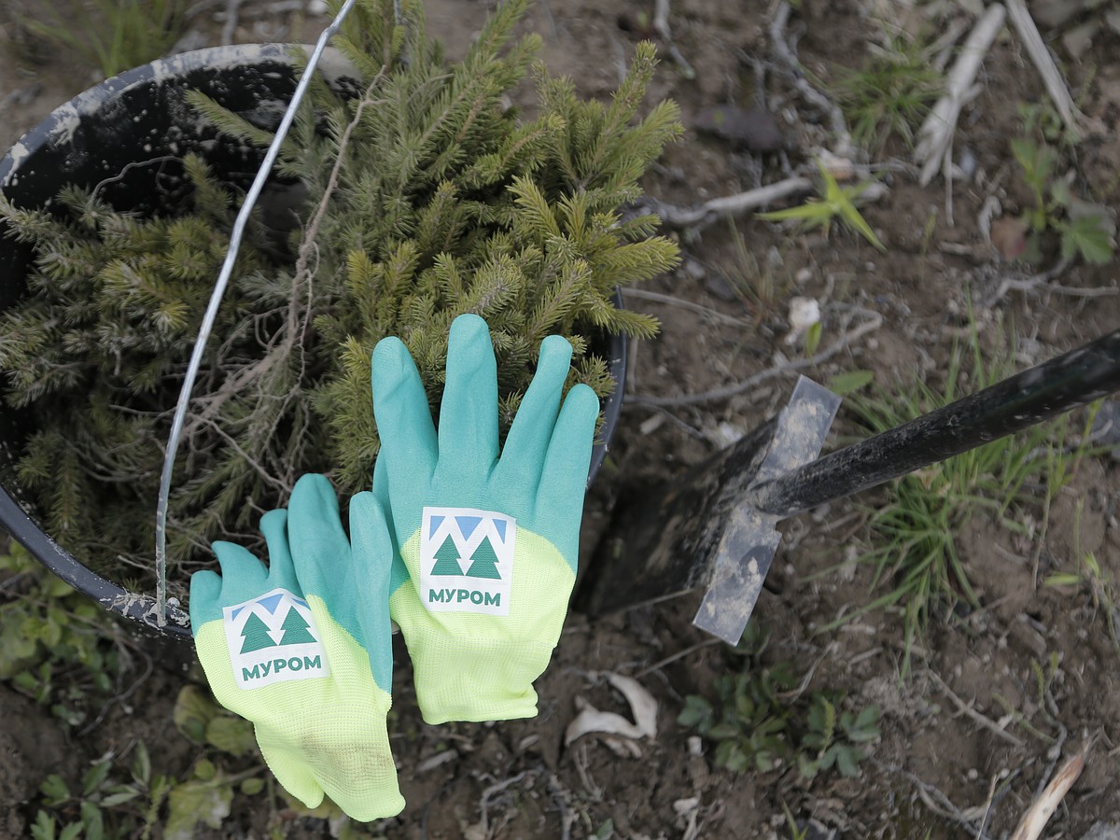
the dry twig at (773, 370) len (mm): 205
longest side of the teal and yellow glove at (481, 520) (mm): 220
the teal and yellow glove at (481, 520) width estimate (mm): 102
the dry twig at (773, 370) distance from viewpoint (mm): 871
